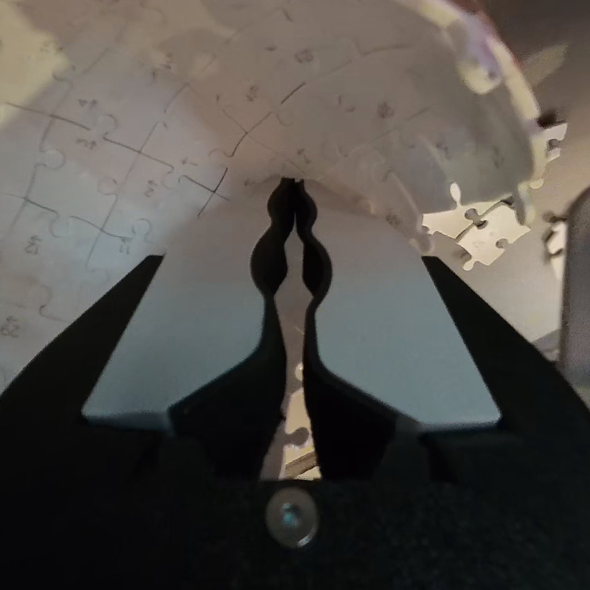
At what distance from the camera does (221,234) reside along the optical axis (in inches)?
3.93

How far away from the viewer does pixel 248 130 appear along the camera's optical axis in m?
0.11

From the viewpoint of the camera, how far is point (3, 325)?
0.12m

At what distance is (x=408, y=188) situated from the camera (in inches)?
3.92

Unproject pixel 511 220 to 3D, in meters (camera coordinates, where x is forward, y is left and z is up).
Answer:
(0.192, -0.099, 0.036)

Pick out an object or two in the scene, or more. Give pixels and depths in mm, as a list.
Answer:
- curved shell [62, 122]: 101 mm

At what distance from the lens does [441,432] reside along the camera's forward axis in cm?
6.7

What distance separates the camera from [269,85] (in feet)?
0.31

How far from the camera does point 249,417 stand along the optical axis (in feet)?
0.25

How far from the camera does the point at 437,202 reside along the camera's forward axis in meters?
0.10

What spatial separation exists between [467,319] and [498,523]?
0.04 meters

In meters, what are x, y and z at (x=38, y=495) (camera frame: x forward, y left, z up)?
(0.060, 0.032, -0.024)
